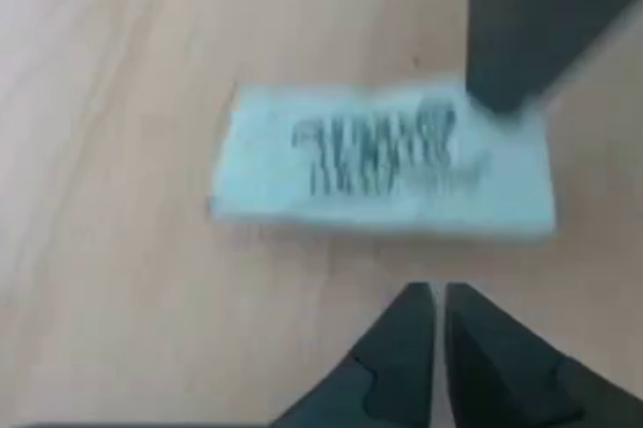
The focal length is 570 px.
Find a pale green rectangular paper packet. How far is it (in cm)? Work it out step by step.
Location: (390, 161)
Endpoints: (223, 147), (547, 161)
Apparent span = sqrt((547 - 223)^2 + (161 - 147)^2) = 324 px
Actual span ≈ 6.3 cm
Depth = focal length * actual span / apparent span = 570 * 6.3 / 324 = 11.1 cm
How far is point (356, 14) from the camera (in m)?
0.13
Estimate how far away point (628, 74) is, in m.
0.14
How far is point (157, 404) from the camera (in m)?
0.10
